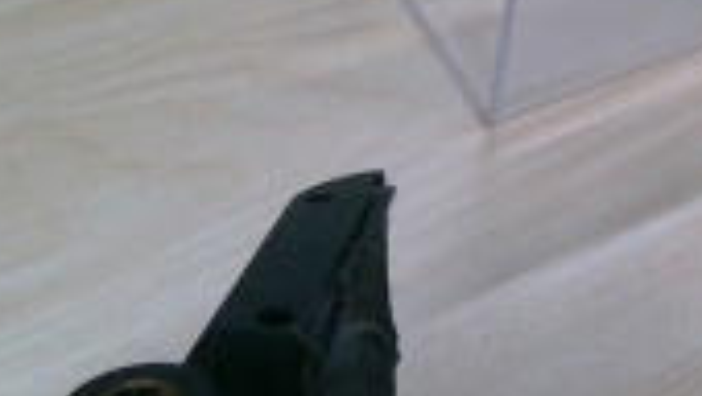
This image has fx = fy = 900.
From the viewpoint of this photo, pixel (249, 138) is 18cm away.
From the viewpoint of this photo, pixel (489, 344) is 16cm away.
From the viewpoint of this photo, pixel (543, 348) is 16cm away.
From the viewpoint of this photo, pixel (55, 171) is 18cm away.
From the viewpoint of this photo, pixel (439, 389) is 15cm away.
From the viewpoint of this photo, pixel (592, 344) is 16cm away.
